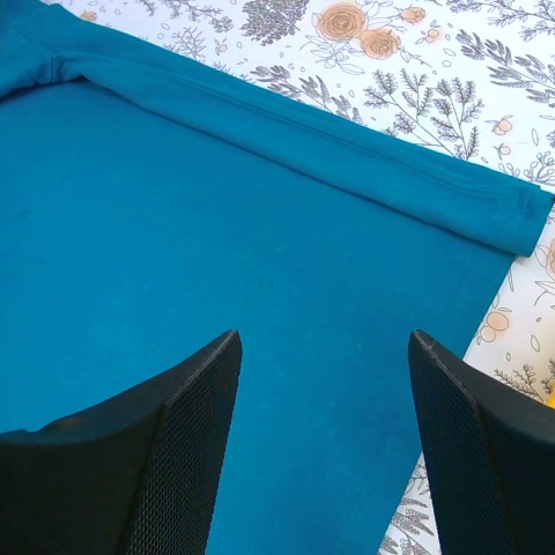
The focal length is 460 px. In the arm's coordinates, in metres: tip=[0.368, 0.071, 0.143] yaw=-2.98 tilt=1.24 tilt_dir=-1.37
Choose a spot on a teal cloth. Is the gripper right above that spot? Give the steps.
Teal cloth: pixel (154, 205)
Where the gripper would land: (353, 393)
Gap right in the picture ≈ -0.143 m
Gap up in the picture ≈ 0.136 m
Picture right, in the arm's axes = (cos(yaw), sin(yaw)) = (cos(-2.98), sin(-2.98)) = (-0.987, -0.161)
Picture up, in the arm's axes = (-sin(yaw), cos(yaw)) = (0.161, -0.987)
Move = gap right · picture right + gap up · picture up = -0.143 · (-0.987, -0.161) + 0.136 · (0.161, -0.987) = (0.163, -0.111) m
New position = tip + move = (0.368, 0.071) + (0.163, -0.111) = (0.531, -0.040) m
Distance to move = √(0.163² + (-0.111)²) = 0.197 m
Lined up (within 0.02 m)? 0.197 ≥ 0.02, so no
